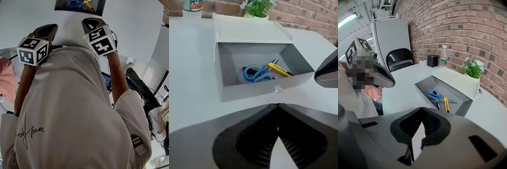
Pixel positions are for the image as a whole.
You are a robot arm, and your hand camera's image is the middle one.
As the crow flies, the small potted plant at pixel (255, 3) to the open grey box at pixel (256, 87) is 298 millimetres.
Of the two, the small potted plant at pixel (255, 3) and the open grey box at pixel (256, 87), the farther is the small potted plant.
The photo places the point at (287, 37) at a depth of 322 millimetres.
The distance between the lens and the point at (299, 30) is 614 millimetres.
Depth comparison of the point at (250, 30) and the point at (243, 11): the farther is the point at (243, 11).
